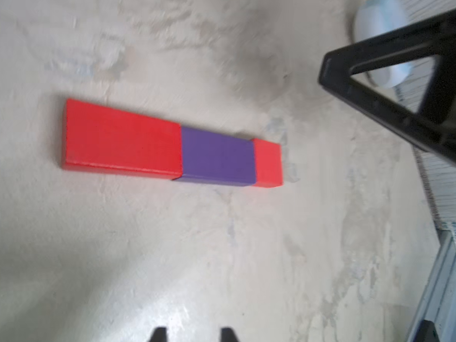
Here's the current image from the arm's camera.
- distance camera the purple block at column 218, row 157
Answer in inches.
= 6.2
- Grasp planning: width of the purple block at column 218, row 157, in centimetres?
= 2.9
